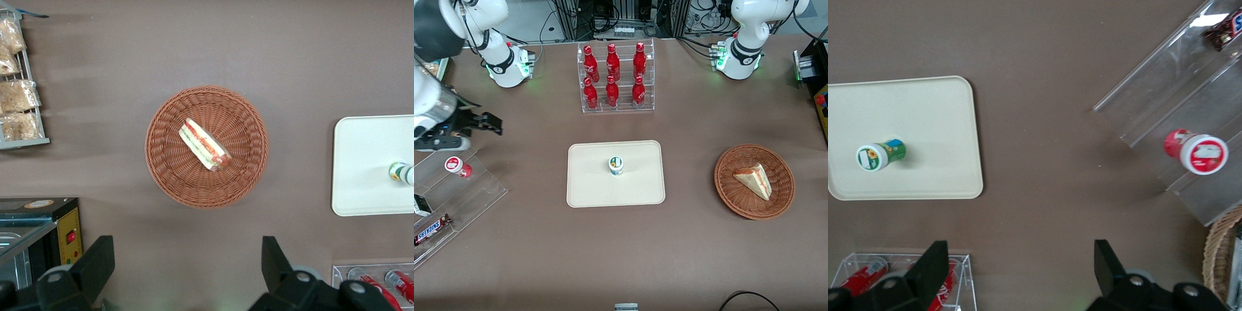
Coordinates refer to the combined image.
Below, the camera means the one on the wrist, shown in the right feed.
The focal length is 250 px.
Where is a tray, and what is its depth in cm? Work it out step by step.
Position in the image: (944, 130)
Edges: (904, 79), (905, 199)
Span in the image = √((905 - 904)² + (199 - 79)²) = 120 px
True span ≈ 27.3 cm
Depth = focal length × true span / span in the image = 250 × 27.3 / 120 = 56.9 cm
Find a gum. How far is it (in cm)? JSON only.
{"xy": [880, 154], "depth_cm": 47.7}
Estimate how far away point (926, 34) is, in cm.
49.5
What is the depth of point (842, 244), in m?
0.642
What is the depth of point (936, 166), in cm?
56.2
